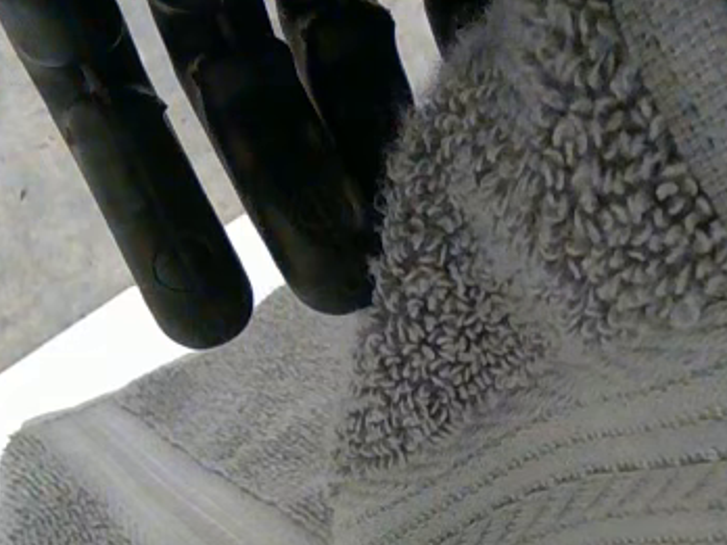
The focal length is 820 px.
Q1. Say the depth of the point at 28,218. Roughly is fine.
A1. 25 inches

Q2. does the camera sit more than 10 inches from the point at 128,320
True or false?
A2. True

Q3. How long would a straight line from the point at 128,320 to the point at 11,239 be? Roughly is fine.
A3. 4 inches

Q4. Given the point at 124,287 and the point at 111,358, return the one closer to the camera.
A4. The point at 111,358

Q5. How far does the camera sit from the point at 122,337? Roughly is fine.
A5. 23 inches

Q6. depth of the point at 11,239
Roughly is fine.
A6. 25 inches

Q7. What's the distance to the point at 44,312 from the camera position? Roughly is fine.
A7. 25 inches

